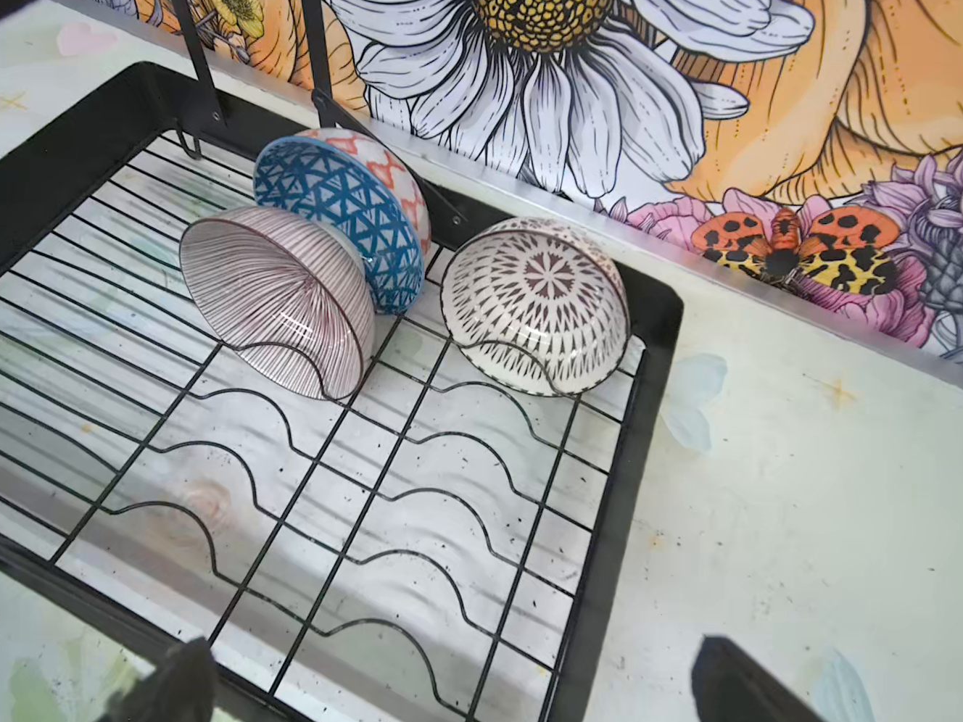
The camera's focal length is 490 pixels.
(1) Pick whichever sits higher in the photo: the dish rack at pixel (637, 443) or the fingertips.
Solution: The dish rack at pixel (637, 443).
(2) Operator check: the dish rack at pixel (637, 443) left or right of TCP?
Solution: Right.
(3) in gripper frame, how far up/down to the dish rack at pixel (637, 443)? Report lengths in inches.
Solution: Down: 2.3 in.
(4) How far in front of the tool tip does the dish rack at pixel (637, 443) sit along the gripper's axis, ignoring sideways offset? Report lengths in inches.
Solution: 6.4 in.
